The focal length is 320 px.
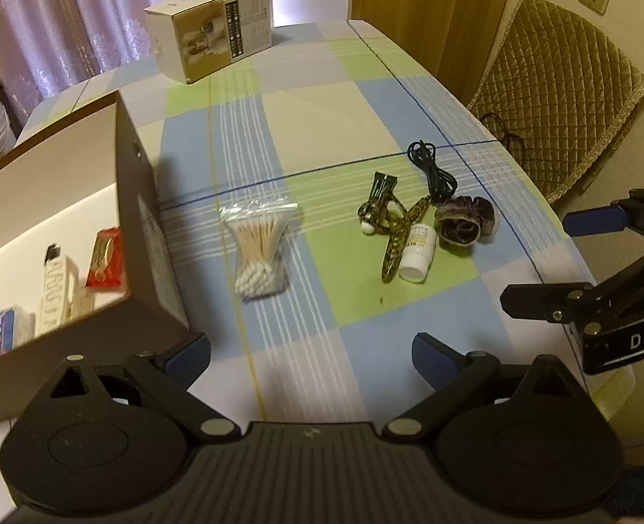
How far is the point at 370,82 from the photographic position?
0.446m

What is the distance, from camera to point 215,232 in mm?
303

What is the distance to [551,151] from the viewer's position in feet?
2.077

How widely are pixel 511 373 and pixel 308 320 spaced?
19.6cm

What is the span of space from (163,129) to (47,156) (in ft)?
0.577

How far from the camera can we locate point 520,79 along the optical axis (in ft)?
2.108

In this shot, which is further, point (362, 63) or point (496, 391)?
point (362, 63)

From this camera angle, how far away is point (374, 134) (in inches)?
15.05

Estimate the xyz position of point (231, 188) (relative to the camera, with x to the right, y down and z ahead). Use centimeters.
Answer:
(-9.8, -8.0, 33.1)

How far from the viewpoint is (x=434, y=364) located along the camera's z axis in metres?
0.113

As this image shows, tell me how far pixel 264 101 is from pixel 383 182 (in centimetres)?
22.1

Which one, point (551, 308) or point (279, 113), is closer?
point (551, 308)

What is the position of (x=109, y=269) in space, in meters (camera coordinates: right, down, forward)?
(-0.197, 0.008, 0.251)

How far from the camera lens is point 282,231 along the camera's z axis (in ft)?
1.000

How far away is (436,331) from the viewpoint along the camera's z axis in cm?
26.1

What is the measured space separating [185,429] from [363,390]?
0.197 meters

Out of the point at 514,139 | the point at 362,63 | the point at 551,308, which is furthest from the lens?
the point at 514,139

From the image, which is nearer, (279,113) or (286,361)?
(286,361)

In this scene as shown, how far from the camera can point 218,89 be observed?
428 millimetres

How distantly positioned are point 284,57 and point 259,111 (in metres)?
0.178

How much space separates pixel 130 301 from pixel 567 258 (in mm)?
424

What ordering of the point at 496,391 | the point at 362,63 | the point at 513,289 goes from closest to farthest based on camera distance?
the point at 496,391 → the point at 513,289 → the point at 362,63

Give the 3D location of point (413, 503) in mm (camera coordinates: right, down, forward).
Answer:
(16, 40, 41)
